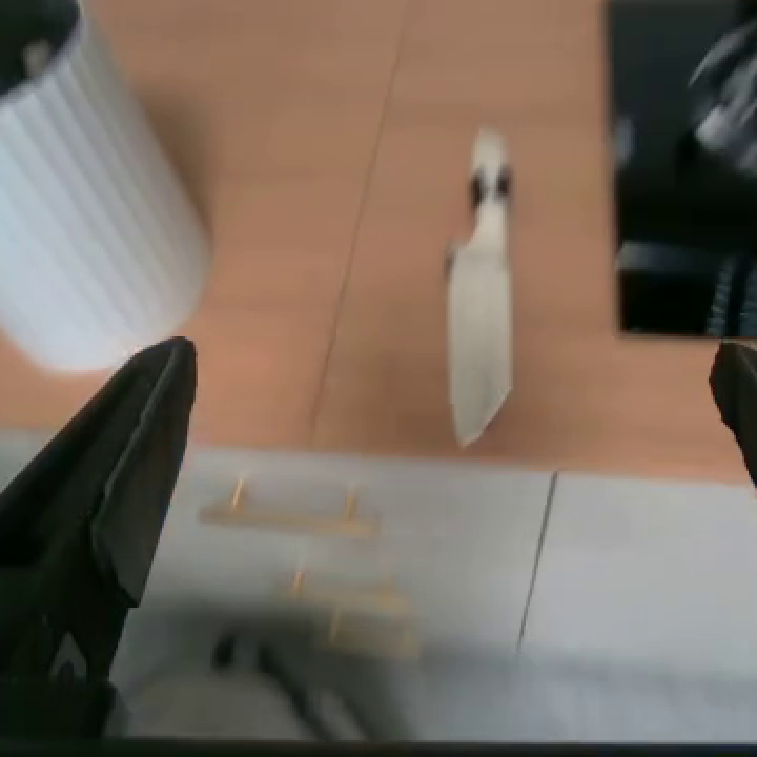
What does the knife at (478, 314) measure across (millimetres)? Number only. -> 44
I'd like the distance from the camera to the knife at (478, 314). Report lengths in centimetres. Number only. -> 45.8
